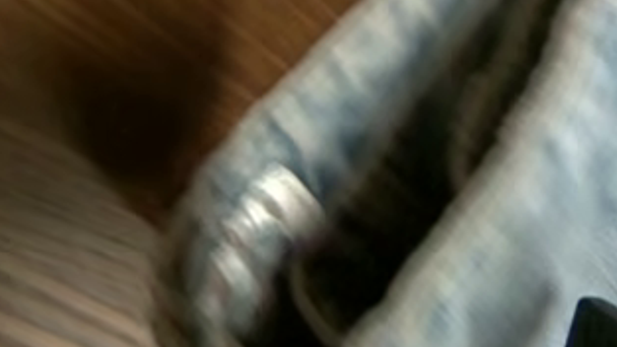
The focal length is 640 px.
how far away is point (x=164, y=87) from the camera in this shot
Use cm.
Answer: Maybe 11.6 centimeters.
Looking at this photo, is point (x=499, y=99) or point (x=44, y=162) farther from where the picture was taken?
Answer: Point (x=499, y=99), I'd say.
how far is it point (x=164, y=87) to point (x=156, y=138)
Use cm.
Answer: I get 1.0 centimeters.
